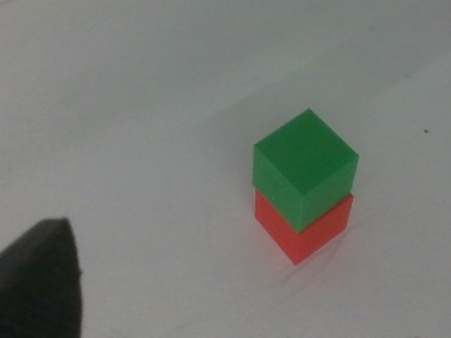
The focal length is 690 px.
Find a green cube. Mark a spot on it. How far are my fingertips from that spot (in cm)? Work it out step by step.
Where the fingertips would meet: pixel (294, 268), depth ≈ 11.9 cm
Green cube: pixel (304, 164), depth ≈ 44.5 cm
Forward = object depth - fingertip depth = 44.5 - 11.9 = 32.6 cm
Right of the fingertips ≈ 1.8 cm
Down from the fingertips ≈ 1.8 cm
Total distance = √(forward² + right² + down²) = √(32.6² + 1.8² + 1.8²) = 32.7 cm
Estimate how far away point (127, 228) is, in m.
0.53
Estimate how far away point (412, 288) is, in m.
0.50
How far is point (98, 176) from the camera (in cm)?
56.2
